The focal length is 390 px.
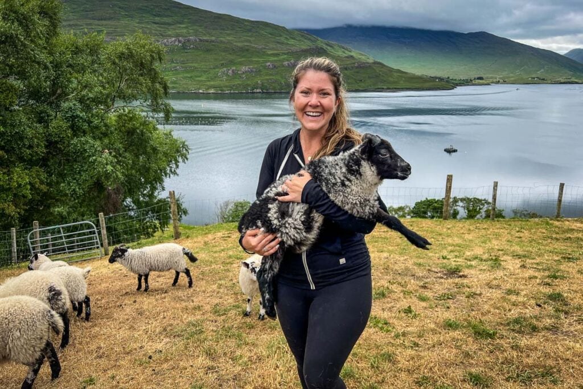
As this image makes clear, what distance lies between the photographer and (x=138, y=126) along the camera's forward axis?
91.1ft

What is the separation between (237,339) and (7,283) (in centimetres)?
455

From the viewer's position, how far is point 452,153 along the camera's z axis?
186 ft

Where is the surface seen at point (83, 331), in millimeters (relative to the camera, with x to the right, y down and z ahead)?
(-4189, 2770, 7871)

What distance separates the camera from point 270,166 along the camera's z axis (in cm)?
348

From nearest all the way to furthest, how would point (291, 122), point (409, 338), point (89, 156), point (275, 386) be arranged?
point (275, 386)
point (409, 338)
point (89, 156)
point (291, 122)

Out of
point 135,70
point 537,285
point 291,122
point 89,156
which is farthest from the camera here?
point 291,122

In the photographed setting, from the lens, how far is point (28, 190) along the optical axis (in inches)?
759

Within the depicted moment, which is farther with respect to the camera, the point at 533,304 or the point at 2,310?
the point at 533,304

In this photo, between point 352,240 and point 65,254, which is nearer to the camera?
point 352,240

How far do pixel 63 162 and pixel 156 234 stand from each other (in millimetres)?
8231

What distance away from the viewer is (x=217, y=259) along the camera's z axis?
520 inches

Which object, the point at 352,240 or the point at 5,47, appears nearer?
the point at 352,240

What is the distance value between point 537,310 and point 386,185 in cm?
3706

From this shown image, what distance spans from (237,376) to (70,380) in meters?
2.62

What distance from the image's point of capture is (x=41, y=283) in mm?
7242

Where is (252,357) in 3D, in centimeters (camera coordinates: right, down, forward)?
(-63, 265, 634)

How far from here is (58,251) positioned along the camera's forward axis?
18312 millimetres

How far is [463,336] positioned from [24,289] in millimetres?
7830

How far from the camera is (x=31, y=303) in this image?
5.99 metres

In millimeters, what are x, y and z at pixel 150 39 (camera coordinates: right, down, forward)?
(-11367, -12442, 31328)

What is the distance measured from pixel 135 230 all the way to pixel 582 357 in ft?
77.6

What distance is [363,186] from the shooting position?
3113mm
